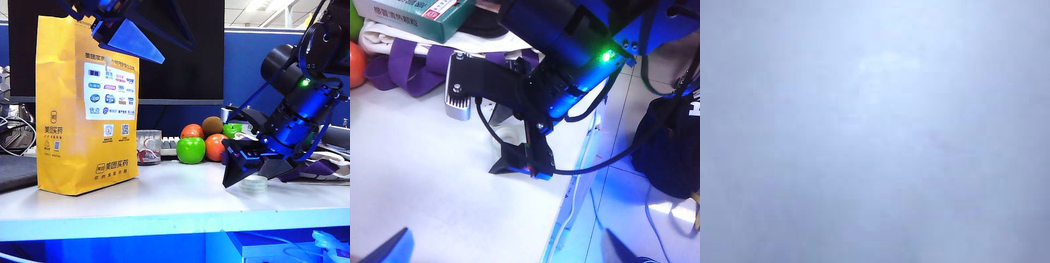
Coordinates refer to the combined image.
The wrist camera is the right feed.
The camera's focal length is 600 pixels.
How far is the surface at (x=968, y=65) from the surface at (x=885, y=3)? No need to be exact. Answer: approximately 2 cm
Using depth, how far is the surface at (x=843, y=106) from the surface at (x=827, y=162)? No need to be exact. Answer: approximately 1 cm
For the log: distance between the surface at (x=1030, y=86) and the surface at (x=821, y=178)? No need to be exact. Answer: approximately 4 cm
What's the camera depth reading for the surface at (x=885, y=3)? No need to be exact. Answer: approximately 12 cm
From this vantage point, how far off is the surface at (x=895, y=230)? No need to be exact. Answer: approximately 11 cm
